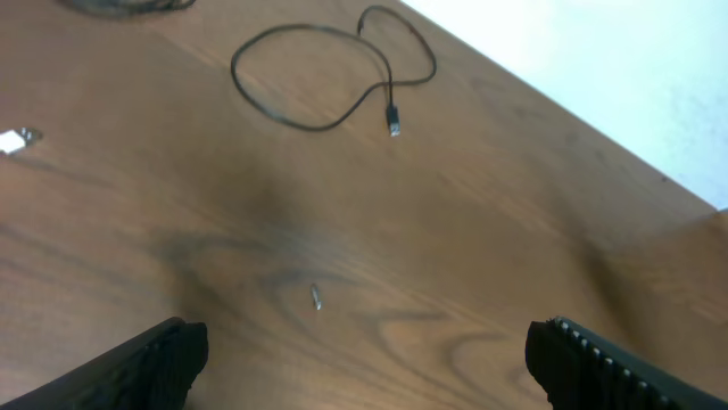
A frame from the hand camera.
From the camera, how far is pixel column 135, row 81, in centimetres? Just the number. 37.2
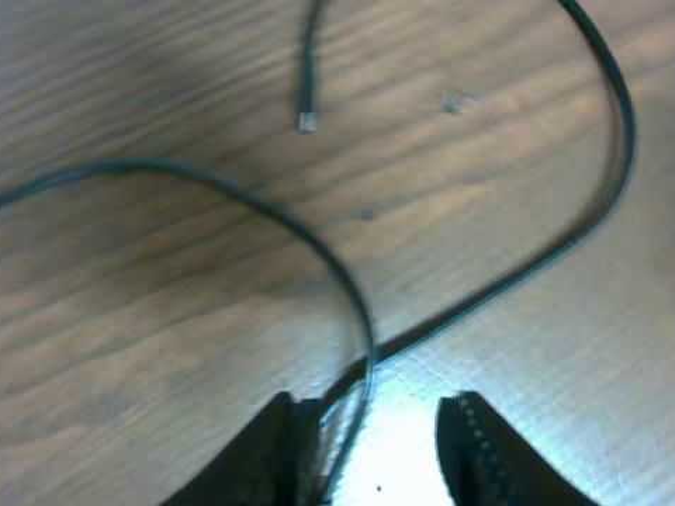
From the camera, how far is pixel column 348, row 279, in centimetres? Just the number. 18.5
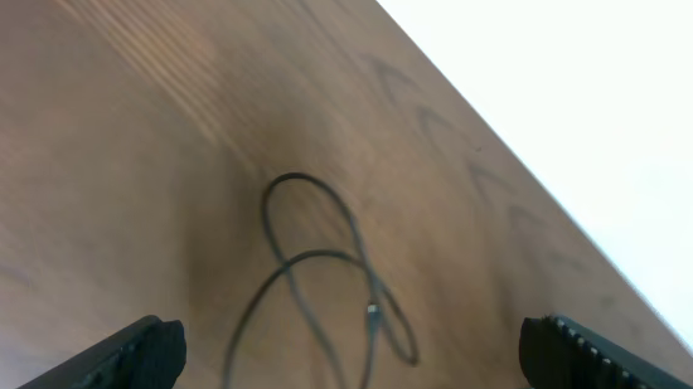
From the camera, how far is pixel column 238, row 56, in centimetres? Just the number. 44.0
